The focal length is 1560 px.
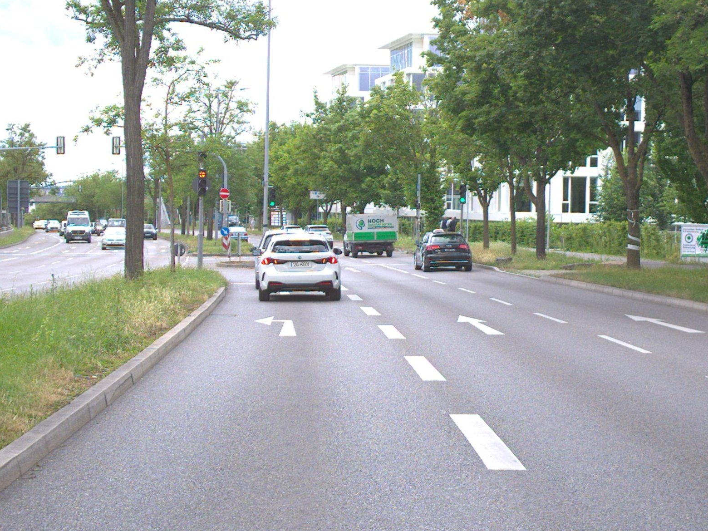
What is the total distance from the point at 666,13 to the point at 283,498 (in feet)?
83.1

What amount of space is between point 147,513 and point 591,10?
27687 mm

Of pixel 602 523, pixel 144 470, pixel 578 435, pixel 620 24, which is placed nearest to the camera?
pixel 602 523

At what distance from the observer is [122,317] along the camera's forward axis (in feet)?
71.4

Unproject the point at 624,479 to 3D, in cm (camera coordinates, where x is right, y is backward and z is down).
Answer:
(170, -978, 134)

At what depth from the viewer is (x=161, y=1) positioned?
32.9 m

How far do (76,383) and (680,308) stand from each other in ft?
60.2

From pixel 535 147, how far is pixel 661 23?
26269mm

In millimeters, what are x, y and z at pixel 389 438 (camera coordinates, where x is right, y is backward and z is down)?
(265, -11774, 1297)

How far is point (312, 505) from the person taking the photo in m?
8.81

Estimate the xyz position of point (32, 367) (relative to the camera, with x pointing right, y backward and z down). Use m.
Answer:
(-2.83, -13.72, 0.90)

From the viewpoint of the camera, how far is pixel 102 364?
15816 mm

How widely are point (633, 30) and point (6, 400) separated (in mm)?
25639

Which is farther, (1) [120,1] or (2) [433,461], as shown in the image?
(1) [120,1]

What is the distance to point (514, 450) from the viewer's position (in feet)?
36.2

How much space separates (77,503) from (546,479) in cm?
295

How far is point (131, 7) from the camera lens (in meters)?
34.2

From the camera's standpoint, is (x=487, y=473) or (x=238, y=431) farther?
(x=238, y=431)

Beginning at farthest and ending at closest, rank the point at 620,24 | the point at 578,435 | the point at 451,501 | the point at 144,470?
1. the point at 620,24
2. the point at 578,435
3. the point at 144,470
4. the point at 451,501

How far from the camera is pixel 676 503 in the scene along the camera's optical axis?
29.2 ft

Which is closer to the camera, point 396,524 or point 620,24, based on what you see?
point 396,524

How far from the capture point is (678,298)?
31309mm

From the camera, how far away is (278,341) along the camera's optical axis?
21754 mm
